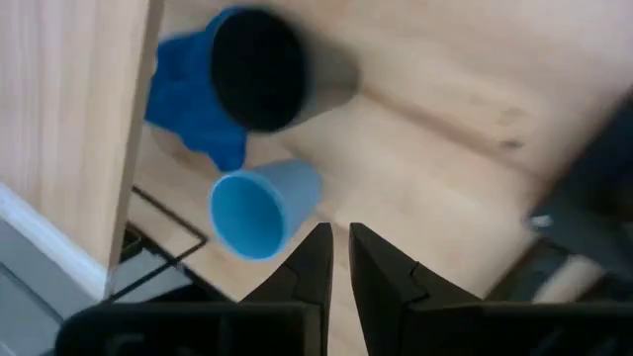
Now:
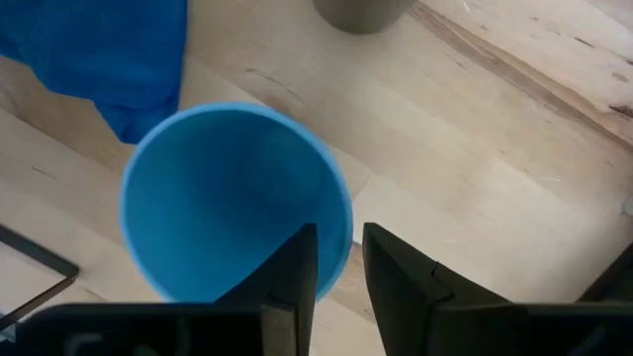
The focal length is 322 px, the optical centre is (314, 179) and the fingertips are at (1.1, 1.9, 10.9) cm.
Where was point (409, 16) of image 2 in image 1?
[361, 94]
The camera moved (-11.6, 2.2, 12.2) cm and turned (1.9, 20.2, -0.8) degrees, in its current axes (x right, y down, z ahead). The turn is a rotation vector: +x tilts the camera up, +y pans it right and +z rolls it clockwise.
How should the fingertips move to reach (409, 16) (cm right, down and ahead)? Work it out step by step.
In image 1: (361, 94)
Lens distortion: small
Corrected for the turn = (361, 94) rotated by (-1.9, -20.2, 0.8) degrees = (247, 104)
Disparity in x = 247 - 409 = -162 px
Pixels from centre = 247 - 314 = -67 px
Depth = (focal length × move right - pixels from centre × move ahead) / disparity = (322 × (-11.6) - (-67) × 12.2) / (-162) = (-3735.2 - (-817.4)) / (-162) = -2917.8 / (-162) = 18.0 cm
Right of the camera = (x - centre x) × depth / focal length = (409 - 314) × 18.0 / 322 = 5.3 cm
Down from the camera = (y - centre y) × depth / focal length = (16 - 179) × 18.0 / 322 = -9.1 cm
From the fingertips = (right, down, depth) - fingertips = (5.3, -9.1, 18.0) - (1.1, 1.9, 10.9) = (4.2, -11.0, 7.1) cm
Would closing now pinch that exact spot? no
